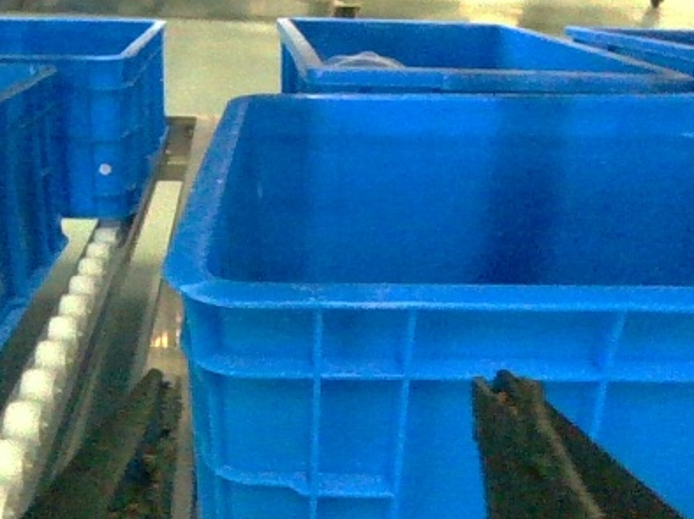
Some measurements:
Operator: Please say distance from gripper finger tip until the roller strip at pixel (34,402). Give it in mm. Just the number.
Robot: 387
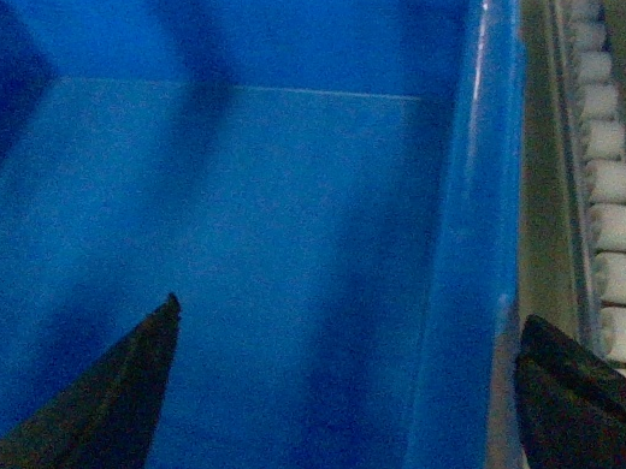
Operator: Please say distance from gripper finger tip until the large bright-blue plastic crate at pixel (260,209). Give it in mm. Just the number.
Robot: 214
